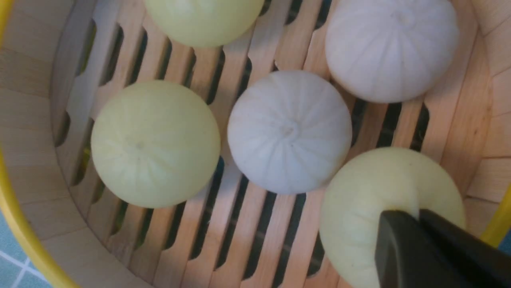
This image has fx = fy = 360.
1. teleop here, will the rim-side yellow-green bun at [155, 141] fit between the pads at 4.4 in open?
yes
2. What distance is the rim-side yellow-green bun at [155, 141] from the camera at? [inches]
6
